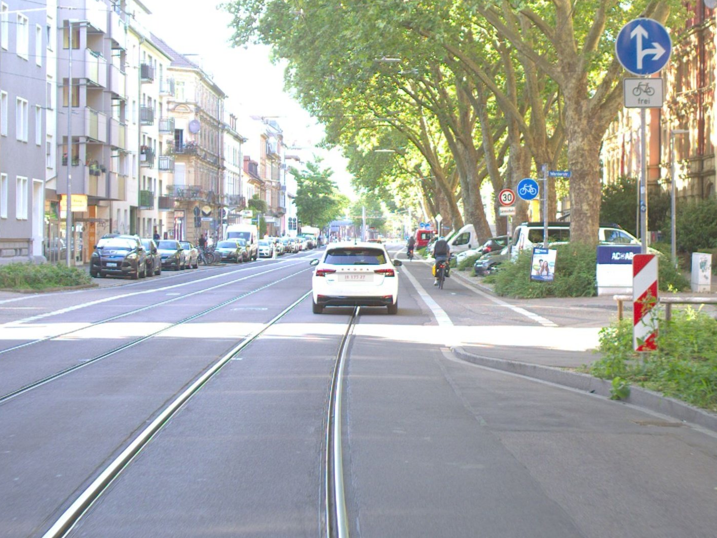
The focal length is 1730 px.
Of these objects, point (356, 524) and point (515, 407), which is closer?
point (356, 524)

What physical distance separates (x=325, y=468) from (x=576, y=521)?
2.38 meters

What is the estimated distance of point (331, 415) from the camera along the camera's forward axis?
1499 cm

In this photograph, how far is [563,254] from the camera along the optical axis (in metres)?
46.8

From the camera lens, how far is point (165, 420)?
47.5 feet

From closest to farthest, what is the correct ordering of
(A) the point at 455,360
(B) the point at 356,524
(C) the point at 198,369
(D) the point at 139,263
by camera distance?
(B) the point at 356,524, (C) the point at 198,369, (A) the point at 455,360, (D) the point at 139,263

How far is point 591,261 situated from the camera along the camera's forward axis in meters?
47.2

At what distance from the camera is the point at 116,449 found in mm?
12351

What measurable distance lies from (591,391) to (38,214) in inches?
2316

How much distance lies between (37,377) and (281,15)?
3938cm

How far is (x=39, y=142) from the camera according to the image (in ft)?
245

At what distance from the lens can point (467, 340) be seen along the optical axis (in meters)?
26.5

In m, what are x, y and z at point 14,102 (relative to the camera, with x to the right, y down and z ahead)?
(-13.84, -6.65, 69.89)

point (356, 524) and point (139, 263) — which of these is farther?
point (139, 263)

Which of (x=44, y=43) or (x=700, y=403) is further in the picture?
(x=44, y=43)

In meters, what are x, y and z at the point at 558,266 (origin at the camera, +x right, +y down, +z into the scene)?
(5.42, -0.06, 46.79)

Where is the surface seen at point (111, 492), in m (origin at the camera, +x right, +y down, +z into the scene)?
(-1.51, 1.36, 10.65)

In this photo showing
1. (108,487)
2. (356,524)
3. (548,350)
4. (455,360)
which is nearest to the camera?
(356,524)

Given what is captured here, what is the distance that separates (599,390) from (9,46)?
54578 millimetres

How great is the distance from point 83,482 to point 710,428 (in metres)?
6.49

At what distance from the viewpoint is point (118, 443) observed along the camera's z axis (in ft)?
41.9

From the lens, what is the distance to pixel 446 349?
24.6 meters

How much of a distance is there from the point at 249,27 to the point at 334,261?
1072 inches
